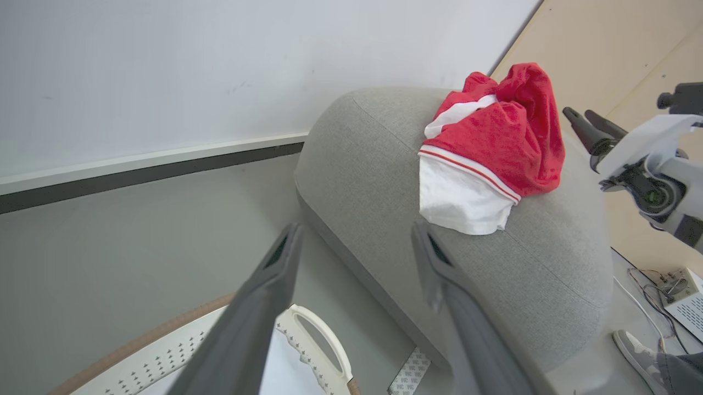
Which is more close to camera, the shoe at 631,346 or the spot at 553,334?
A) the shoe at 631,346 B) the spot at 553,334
B
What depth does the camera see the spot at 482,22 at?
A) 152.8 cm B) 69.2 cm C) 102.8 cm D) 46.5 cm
C
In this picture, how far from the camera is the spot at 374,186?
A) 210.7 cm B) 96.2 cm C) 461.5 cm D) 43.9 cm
D
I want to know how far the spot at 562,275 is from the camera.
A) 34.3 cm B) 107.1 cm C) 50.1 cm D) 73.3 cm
A
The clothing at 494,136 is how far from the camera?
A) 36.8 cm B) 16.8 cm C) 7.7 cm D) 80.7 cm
A
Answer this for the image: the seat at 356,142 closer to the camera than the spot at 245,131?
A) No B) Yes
B
